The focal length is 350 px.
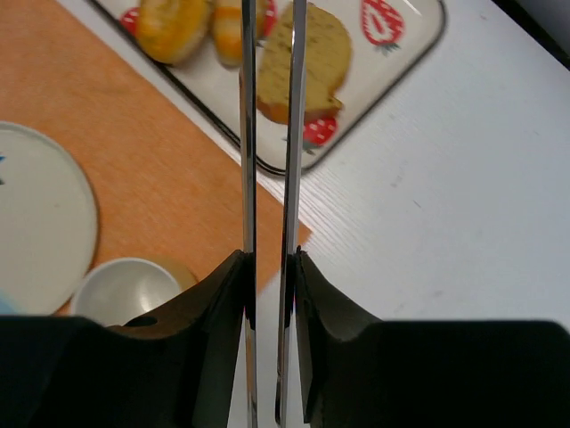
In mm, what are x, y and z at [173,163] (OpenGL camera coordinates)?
(-112, 55, -347)

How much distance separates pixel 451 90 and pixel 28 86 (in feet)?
1.453

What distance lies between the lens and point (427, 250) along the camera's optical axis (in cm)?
37.1

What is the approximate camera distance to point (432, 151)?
1.237 ft

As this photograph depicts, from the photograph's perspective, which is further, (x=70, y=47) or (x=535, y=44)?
(x=535, y=44)

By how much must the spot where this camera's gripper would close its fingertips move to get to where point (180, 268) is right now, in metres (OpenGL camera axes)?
(-0.091, -0.029, -0.174)

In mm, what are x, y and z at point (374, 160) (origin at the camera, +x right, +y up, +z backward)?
(95, 62, -372)

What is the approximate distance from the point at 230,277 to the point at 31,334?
78 millimetres

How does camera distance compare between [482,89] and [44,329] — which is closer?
[44,329]

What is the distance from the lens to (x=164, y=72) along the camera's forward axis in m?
0.350

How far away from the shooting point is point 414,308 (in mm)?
367

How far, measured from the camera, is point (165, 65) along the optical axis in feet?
1.156

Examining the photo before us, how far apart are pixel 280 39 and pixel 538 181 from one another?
1.049 ft

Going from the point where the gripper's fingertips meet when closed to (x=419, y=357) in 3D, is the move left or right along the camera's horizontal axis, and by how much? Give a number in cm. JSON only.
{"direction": "right", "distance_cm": 1.9}

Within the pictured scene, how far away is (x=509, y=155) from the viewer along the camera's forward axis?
382 mm

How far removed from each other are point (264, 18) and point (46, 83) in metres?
0.232

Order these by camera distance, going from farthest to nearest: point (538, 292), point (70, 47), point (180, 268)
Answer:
point (538, 292) → point (70, 47) → point (180, 268)

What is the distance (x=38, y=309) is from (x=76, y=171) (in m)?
0.137

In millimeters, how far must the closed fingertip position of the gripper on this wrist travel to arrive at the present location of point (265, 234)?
195

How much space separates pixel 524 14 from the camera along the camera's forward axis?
1.289 feet

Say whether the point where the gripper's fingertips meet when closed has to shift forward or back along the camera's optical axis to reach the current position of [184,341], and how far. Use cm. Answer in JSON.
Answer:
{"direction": "back", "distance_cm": 9.0}

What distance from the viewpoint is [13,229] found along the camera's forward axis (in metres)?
0.334

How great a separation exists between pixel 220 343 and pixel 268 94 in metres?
0.295

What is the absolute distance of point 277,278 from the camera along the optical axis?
34.5 centimetres

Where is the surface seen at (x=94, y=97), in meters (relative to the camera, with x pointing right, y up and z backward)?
(-0.191, 0.122, -0.346)

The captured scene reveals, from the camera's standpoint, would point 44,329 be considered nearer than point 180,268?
Yes

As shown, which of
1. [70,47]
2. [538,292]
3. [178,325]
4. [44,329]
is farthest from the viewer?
[538,292]
